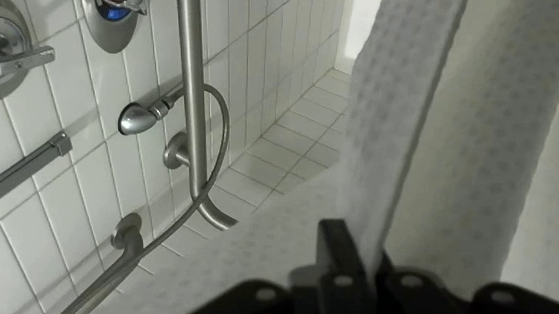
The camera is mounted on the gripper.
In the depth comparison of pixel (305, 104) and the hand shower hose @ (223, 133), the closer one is the hand shower hose @ (223, 133).
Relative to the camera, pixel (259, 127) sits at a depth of 142 centimeters.
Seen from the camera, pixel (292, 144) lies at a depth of 144 centimeters.
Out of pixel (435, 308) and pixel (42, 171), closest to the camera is pixel (435, 308).
